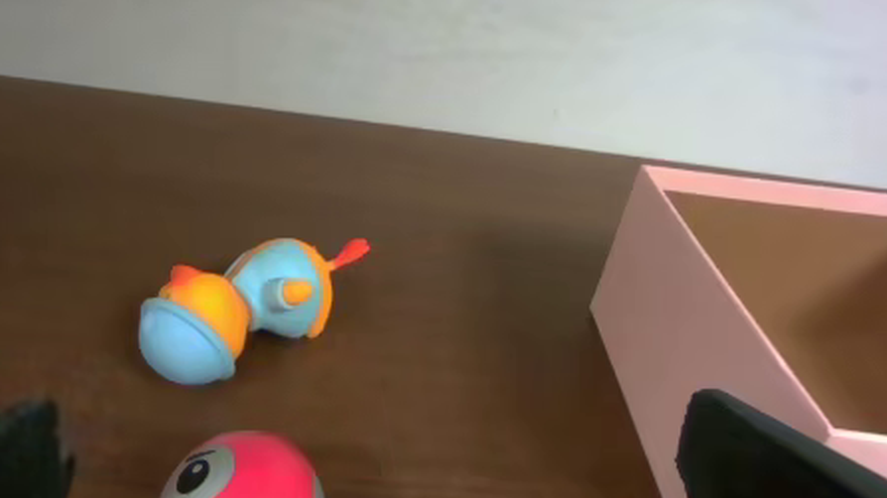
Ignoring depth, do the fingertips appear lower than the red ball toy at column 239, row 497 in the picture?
No.

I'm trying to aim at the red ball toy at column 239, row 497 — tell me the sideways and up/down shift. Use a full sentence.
In the wrist camera view, aligning the jaws with the red ball toy at column 239, row 497 takes a move of 1.8 inches left and 4.3 inches down.

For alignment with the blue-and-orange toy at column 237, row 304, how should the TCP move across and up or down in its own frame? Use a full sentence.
In the gripper's frame, pointing the fingers straight at the blue-and-orange toy at column 237, row 304 calls for a shift of 2.8 inches left and 4.5 inches down.

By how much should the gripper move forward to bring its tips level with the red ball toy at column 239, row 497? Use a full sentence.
The fingertips would come level with the red ball toy at column 239, row 497 after a forward move of 3.0 inches.

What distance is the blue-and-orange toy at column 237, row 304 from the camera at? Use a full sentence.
The blue-and-orange toy at column 237, row 304 appears at a camera distance of 12.6 inches.

